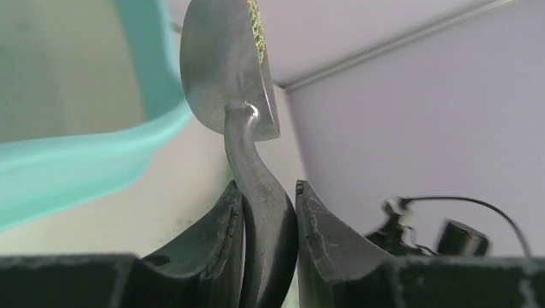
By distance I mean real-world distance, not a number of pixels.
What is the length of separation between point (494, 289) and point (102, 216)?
17.41 inches

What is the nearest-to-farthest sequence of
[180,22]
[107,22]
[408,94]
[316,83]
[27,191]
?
[27,191] → [107,22] → [180,22] → [408,94] → [316,83]

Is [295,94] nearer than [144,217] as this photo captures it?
No

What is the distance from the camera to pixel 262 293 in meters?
0.105

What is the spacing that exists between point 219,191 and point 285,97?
492mm

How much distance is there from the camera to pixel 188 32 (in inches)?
6.74

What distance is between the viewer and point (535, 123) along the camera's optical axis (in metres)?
0.800

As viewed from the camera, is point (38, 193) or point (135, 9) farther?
point (135, 9)

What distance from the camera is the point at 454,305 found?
31mm

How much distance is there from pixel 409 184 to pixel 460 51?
1.135 ft

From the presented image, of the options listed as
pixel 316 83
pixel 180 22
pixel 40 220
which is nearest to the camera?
pixel 40 220

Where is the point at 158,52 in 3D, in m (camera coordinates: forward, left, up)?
(0.347, 0.108, 0.097)

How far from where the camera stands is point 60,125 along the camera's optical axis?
0.395 meters

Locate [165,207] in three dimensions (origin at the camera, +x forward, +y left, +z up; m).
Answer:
(0.507, 0.146, -0.073)

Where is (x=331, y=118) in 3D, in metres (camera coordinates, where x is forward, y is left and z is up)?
(1.022, -0.164, 0.099)

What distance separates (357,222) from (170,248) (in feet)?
3.067

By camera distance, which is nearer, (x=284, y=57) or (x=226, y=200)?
(x=226, y=200)

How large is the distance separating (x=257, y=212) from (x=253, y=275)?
0.84 inches

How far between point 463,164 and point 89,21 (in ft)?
2.679

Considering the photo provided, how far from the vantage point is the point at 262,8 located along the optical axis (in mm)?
666

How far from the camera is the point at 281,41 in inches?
31.84

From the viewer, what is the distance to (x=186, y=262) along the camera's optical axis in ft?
0.231

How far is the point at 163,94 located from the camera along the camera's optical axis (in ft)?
1.127
